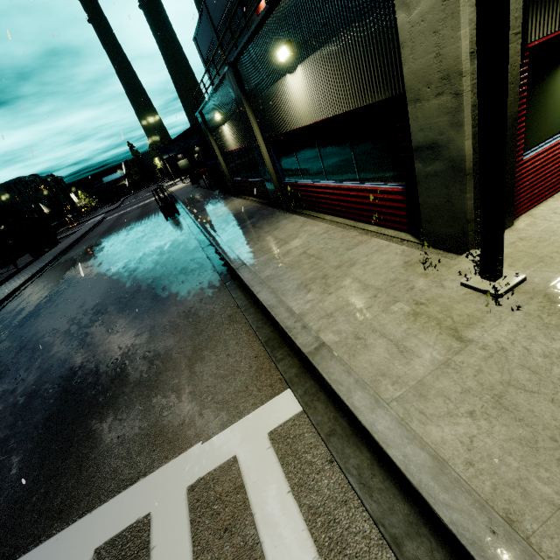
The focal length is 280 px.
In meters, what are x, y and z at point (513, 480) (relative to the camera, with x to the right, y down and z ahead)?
(1.72, 1.48, 2.06)

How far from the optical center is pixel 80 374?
613 centimetres

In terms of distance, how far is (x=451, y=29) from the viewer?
130 inches

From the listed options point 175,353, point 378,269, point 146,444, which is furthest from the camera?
point 175,353

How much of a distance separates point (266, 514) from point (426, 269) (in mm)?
3948

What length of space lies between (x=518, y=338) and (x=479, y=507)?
1.80 m

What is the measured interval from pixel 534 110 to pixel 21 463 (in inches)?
391

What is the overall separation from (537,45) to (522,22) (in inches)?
18.6

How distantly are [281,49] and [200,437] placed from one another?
798cm

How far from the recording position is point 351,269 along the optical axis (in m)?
5.35

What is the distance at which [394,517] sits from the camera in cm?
228

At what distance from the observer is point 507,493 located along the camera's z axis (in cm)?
202

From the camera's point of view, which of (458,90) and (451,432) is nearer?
(451,432)

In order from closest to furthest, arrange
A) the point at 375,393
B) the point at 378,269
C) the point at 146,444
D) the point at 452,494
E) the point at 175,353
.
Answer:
the point at 452,494, the point at 375,393, the point at 146,444, the point at 378,269, the point at 175,353

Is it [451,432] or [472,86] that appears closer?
[451,432]

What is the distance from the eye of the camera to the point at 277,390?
3.87m

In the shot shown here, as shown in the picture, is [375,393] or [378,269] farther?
[378,269]

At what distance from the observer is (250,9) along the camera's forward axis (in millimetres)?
21125

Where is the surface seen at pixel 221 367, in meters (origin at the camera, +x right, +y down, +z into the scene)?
(-0.97, 1.47, 4.68)

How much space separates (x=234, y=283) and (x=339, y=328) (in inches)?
146

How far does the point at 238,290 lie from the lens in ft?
22.1

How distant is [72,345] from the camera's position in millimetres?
7637

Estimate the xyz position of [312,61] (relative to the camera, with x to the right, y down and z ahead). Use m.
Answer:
(0.70, -4.66, 5.98)
